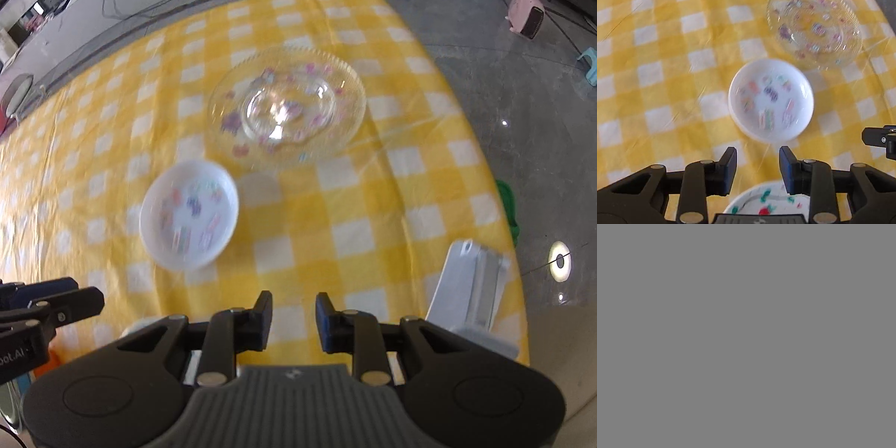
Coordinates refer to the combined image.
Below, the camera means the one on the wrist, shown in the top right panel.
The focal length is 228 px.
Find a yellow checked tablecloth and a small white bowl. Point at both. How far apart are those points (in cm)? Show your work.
Yellow checked tablecloth: pixel (621, 46), depth ≈ 25.0 cm
Small white bowl: pixel (771, 99), depth ≈ 26.9 cm
Offset across the image ≈ 20.5 cm
Depth offset = 26.9 − 25.0 = 1.9 cm
Distance = √(offset across the image² + depth offset²) = √(20.5² + 1.9²) = 20.6 cm
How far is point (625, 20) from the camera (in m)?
0.261
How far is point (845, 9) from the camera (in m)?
0.343
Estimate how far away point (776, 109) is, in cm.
26.6
